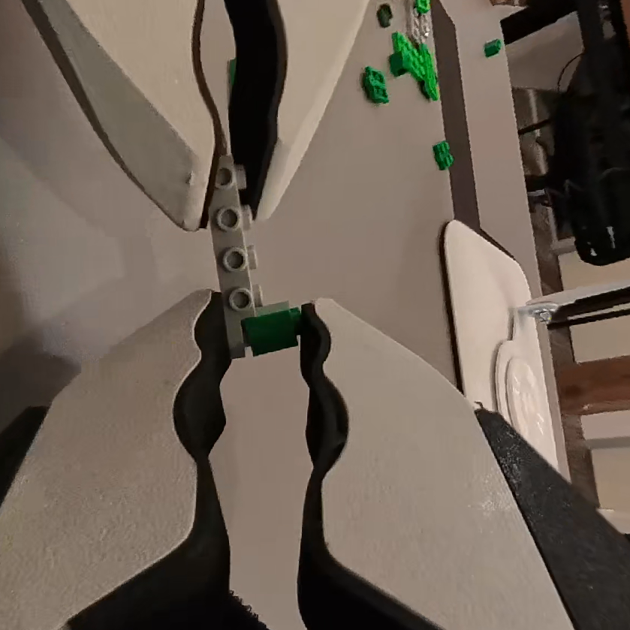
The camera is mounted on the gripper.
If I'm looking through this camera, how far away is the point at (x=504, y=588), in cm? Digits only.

6.8

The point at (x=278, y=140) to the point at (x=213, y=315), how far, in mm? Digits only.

35

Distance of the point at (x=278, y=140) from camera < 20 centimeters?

Yes

